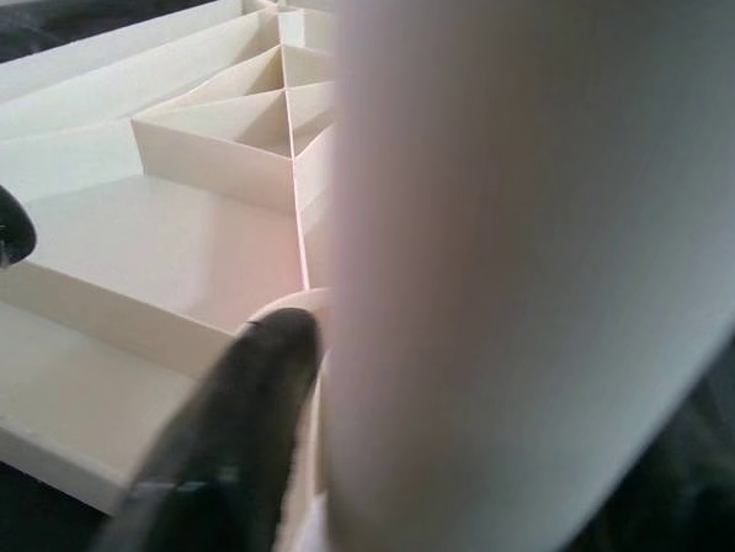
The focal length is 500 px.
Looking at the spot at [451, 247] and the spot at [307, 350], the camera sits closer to the spot at [451, 247].
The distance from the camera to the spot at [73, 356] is 16.2 cm.
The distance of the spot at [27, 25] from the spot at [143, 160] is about 23.5 cm.
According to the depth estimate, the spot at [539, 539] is 6.0 cm from the camera.
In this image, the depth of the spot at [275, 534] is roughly 6.1 cm.
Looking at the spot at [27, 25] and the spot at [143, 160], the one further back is the spot at [27, 25].
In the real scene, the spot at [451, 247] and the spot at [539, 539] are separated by 3.9 cm, point to point.
